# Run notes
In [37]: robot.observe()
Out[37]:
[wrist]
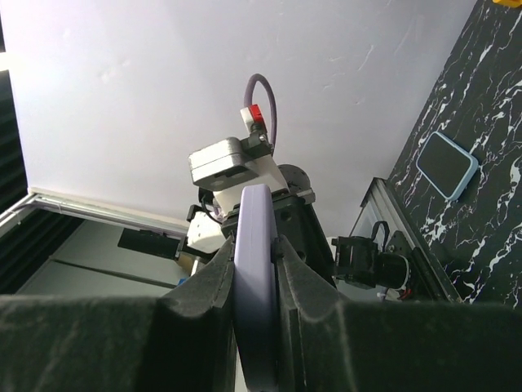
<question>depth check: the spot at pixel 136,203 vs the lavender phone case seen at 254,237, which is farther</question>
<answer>spot at pixel 136,203</answer>
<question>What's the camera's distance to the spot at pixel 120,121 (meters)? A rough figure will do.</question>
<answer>0.81</answer>
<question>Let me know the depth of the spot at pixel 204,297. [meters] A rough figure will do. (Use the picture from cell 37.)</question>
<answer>0.08</answer>
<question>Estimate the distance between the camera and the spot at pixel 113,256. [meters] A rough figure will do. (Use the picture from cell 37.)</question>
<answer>3.44</answer>
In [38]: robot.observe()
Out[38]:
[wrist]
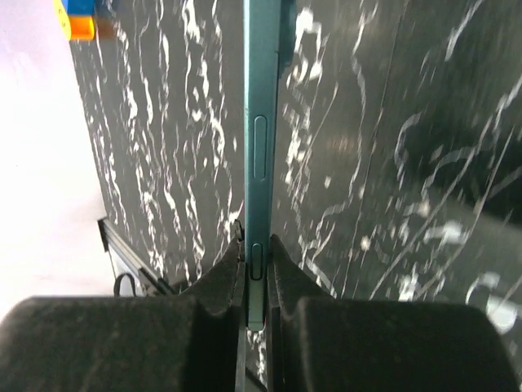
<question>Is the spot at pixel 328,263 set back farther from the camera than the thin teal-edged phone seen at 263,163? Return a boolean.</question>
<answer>True</answer>
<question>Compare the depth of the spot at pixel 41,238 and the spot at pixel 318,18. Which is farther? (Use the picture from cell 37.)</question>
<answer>spot at pixel 41,238</answer>
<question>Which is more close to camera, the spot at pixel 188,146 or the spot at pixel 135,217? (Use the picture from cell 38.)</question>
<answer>spot at pixel 188,146</answer>
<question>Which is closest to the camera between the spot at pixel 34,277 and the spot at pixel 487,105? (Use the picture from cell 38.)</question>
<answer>spot at pixel 487,105</answer>
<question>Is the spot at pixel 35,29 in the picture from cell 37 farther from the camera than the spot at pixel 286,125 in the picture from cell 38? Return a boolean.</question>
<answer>True</answer>
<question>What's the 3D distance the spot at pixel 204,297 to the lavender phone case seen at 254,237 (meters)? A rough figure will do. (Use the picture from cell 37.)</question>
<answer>0.04</answer>
